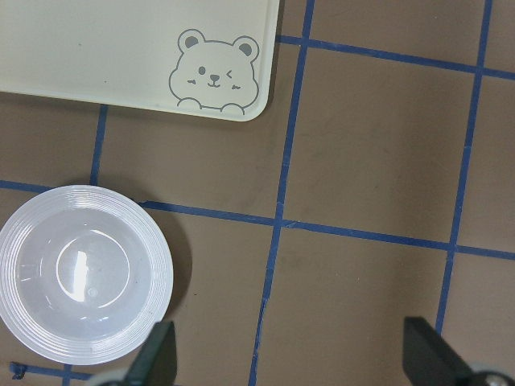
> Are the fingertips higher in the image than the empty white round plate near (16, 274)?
No.
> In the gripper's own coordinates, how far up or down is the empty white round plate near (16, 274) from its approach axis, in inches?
It's 2.8 in down.
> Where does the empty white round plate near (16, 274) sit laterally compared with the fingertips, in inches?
12.5 in left, roughly.
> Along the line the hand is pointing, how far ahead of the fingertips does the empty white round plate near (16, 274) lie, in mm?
300 mm along the approach axis.
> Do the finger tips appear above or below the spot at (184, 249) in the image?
The finger tips appear below the spot at (184, 249) in the image.
